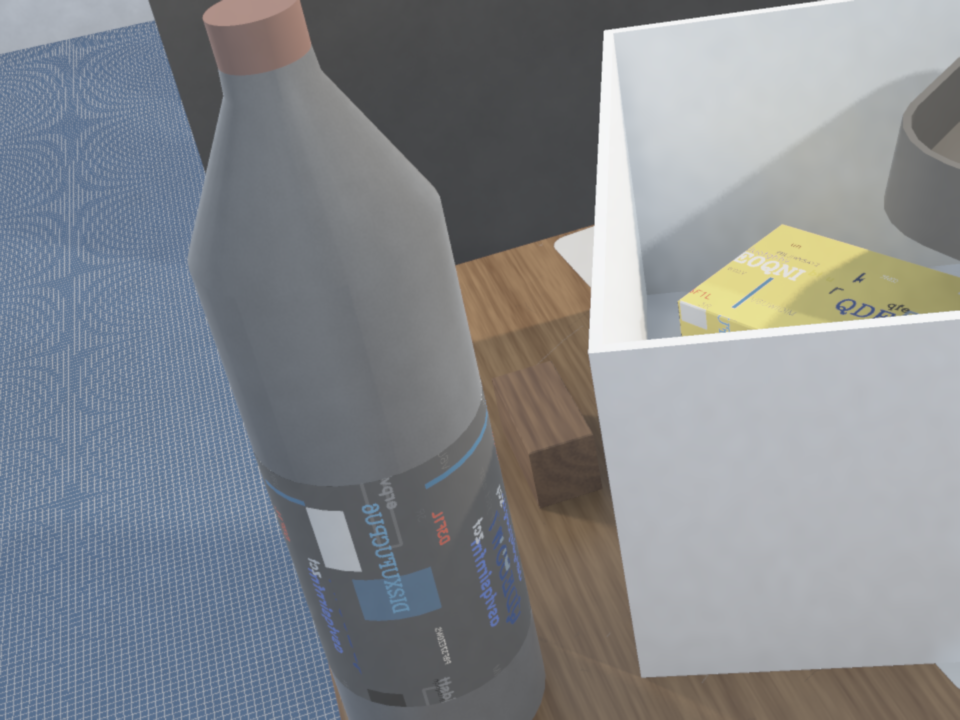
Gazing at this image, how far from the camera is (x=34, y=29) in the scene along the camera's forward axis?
3.819 metres

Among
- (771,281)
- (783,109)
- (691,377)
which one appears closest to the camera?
(691,377)

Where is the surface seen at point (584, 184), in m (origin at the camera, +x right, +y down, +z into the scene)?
(0.093, -0.157, 1.190)

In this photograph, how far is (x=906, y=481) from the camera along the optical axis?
0.492 m

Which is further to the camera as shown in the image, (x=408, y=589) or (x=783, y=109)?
(x=783, y=109)

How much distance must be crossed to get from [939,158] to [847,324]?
5.02 inches

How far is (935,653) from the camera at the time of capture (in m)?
0.542

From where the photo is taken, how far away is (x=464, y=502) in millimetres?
483

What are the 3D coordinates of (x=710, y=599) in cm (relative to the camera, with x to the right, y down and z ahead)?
(9.3, 9.6, 53.6)

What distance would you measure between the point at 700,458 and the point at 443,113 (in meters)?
0.681

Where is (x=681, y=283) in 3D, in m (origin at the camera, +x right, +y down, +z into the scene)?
(0.120, -0.046, 0.796)

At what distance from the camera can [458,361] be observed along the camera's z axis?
46.2 cm

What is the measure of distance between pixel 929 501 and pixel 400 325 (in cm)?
21.3

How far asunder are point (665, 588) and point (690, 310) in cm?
18.3

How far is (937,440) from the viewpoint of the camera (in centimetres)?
48.0

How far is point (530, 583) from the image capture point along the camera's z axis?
62.5 cm

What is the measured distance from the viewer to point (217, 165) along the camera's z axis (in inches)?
16.65

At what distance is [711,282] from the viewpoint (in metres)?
0.684

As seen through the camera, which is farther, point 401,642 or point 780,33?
point 780,33

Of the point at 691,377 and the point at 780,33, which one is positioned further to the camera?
the point at 780,33

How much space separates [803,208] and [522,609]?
335 millimetres

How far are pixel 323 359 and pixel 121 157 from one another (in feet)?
9.142

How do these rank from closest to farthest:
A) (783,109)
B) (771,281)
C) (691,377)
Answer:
(691,377) → (771,281) → (783,109)
